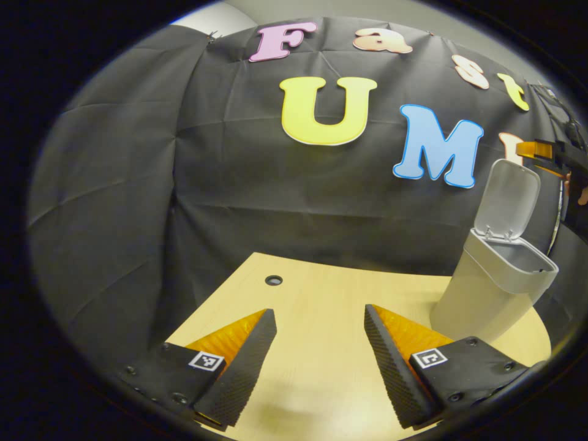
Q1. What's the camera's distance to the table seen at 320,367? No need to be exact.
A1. It's 290mm away.

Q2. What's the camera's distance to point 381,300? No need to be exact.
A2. It's 495mm away.

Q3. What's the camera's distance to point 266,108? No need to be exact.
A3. It's 638mm away.

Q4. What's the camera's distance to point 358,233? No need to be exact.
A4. It's 701mm away.

